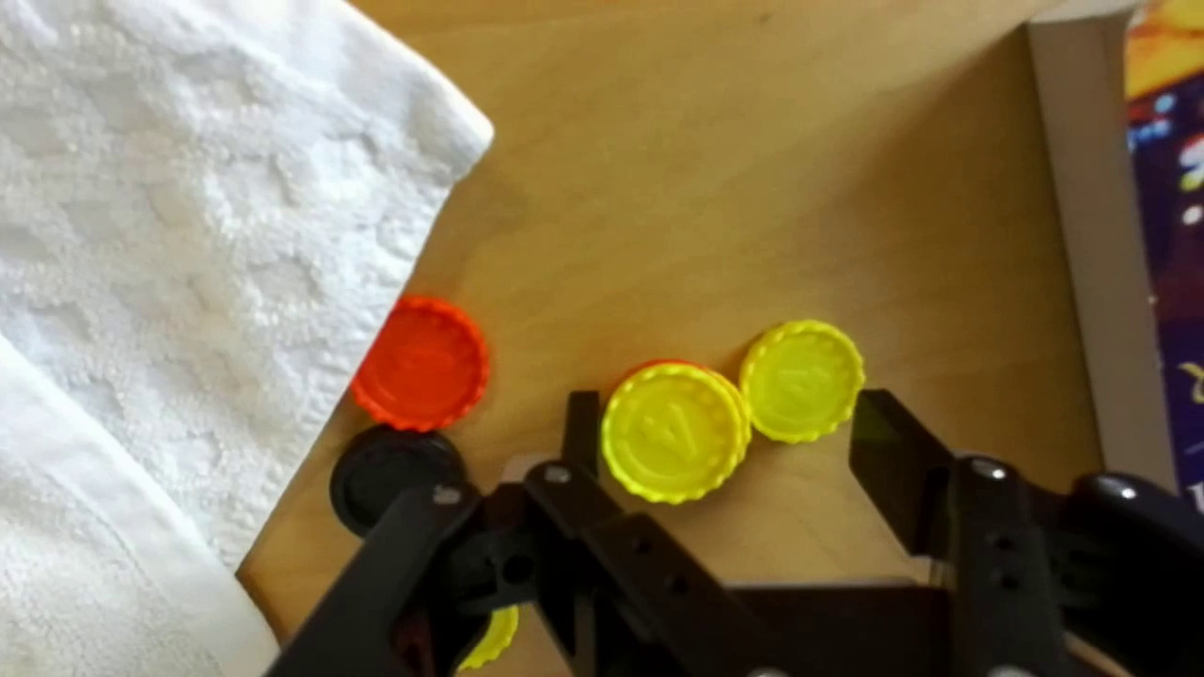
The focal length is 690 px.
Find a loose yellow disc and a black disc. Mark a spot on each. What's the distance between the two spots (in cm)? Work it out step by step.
Loose yellow disc: at (803, 380), depth ~ 17.2 cm
Black disc: at (391, 475), depth ~ 16.5 cm
Offset across the image ~ 10.3 cm
Depth offset = 17.2 - 16.5 = 0.7 cm
Straight-line distance = sqrt(offset across the image**2 + depth offset**2) = sqrt(10.3**2 + 0.7**2) = 10.3 cm
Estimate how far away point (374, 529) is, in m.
0.11
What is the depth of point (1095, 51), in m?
0.14
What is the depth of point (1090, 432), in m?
0.19
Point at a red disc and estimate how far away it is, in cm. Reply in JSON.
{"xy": [423, 365], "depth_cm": 15.7}
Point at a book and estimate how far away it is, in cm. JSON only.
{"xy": [1095, 236], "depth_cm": 16.0}
